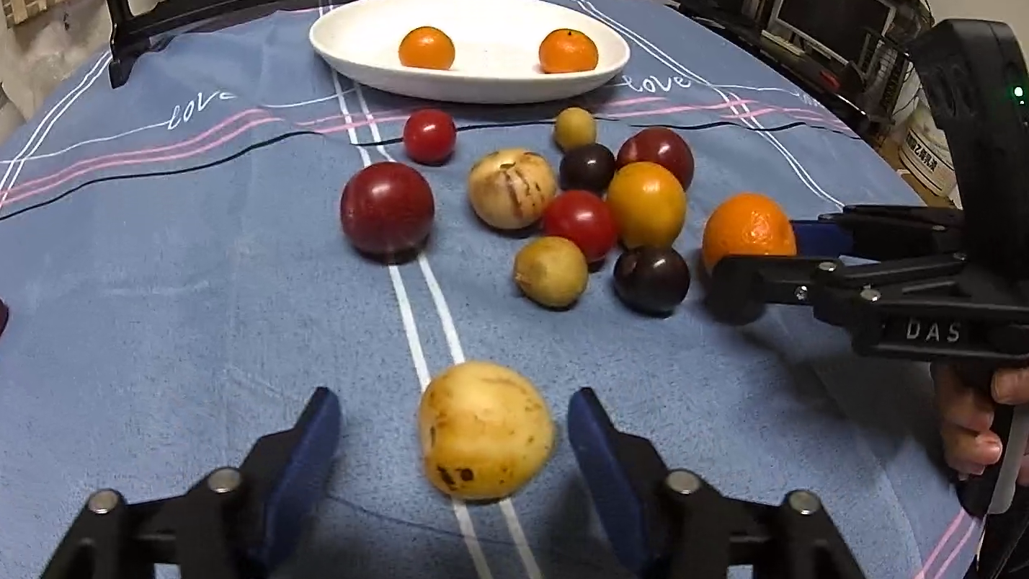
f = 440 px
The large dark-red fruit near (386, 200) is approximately 37 mm in width.
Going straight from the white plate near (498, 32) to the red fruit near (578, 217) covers 285 mm.
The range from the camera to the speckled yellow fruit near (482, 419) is 104 mm.
